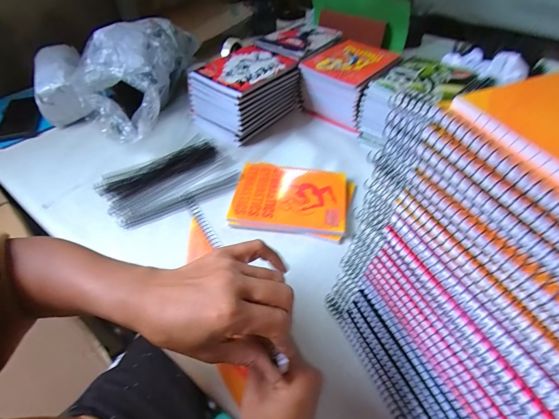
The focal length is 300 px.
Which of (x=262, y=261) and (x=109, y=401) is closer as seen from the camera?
(x=262, y=261)

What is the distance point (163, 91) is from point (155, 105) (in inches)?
5.02

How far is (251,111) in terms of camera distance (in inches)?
25.34

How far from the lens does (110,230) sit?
52.5 centimetres

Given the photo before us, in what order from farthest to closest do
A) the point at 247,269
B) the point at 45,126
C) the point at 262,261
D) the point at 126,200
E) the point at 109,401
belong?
1. the point at 45,126
2. the point at 126,200
3. the point at 109,401
4. the point at 262,261
5. the point at 247,269

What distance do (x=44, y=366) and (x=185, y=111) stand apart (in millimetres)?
579

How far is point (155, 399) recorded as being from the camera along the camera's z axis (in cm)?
47.5

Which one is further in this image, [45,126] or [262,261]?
[45,126]

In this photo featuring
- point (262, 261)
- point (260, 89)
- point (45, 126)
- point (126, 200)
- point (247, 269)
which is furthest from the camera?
point (45, 126)

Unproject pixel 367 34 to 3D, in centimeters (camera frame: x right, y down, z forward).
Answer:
(23.6, -47.0, 81.5)

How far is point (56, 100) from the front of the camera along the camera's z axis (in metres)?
0.671

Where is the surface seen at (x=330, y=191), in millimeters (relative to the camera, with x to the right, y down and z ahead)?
(93, -33, 554)

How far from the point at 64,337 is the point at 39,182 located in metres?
0.305

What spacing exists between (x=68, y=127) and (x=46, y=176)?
15.2 cm

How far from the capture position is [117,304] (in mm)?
225

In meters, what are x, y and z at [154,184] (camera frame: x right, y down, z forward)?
(-0.242, -0.048, 0.586)

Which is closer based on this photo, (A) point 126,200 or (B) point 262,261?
(B) point 262,261

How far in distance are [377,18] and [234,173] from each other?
0.556 metres

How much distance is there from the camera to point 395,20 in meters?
0.752

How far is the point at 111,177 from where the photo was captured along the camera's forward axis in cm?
59.5

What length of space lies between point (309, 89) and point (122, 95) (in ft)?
1.576

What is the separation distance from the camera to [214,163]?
0.628 metres

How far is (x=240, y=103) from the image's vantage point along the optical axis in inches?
23.72
